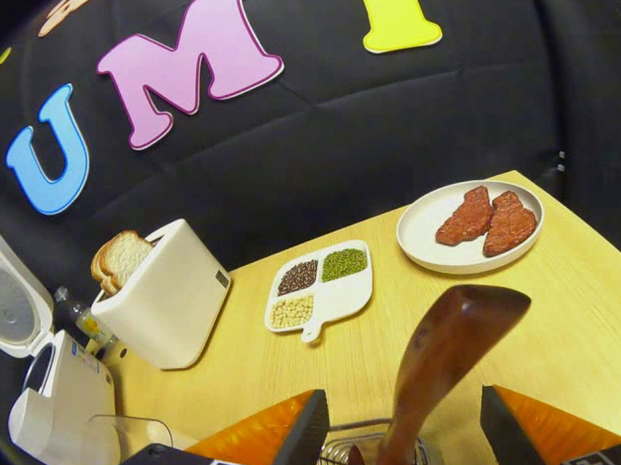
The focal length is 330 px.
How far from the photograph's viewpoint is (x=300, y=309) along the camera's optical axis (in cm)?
39.3

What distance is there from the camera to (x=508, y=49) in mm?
486

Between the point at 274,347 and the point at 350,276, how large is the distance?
0.467 feet

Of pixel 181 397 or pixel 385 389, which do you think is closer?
pixel 385 389

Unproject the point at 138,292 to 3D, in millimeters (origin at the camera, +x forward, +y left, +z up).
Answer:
(369, 234, -80)

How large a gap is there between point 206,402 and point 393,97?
25.51 inches

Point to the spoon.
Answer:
(437,357)

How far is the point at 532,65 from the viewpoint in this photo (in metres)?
0.498

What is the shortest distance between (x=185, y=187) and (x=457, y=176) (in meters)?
0.582

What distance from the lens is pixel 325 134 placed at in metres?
0.594

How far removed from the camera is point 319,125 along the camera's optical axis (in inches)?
23.02

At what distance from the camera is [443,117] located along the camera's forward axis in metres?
0.572

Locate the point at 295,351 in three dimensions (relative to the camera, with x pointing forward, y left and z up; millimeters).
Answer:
(347, 23, -154)

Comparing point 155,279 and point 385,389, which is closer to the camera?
point 385,389

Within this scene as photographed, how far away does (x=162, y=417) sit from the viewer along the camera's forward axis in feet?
1.136

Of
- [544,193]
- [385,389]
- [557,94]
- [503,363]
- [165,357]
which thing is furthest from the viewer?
[557,94]

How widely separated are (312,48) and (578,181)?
2.340ft

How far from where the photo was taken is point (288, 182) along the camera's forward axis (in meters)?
0.637
